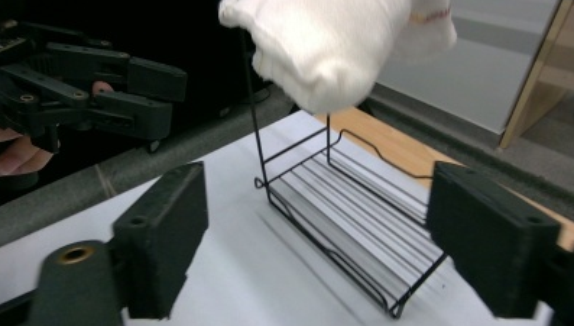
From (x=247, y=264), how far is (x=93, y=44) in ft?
0.804

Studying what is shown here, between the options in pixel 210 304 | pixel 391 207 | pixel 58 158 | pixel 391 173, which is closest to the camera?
pixel 210 304

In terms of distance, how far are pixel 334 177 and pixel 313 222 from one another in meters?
0.082

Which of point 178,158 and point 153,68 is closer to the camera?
point 153,68

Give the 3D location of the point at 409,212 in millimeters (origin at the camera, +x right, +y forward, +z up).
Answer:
(146, 371, -58)

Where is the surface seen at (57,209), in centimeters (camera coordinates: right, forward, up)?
(-97.4, 132.9, -19.6)

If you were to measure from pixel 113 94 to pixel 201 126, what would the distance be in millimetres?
1588

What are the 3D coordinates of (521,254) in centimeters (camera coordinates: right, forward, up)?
(5.0, 6.5, -1.9)

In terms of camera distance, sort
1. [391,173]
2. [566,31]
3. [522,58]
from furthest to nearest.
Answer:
[522,58] → [566,31] → [391,173]

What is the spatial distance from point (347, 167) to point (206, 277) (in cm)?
23.2

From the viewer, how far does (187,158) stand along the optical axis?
1.519 metres

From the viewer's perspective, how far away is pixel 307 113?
54.8 centimetres

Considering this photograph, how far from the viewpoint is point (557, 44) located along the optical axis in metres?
1.034

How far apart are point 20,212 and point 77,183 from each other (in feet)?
0.751

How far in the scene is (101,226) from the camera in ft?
1.285

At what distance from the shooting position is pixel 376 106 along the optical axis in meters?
1.674

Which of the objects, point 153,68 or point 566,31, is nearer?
point 153,68

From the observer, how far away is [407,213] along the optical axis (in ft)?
1.206

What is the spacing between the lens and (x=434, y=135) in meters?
1.447

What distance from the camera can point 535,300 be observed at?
6.9 centimetres

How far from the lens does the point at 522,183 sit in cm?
118.6

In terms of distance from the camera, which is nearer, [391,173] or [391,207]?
[391,207]

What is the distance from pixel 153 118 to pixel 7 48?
0.311ft
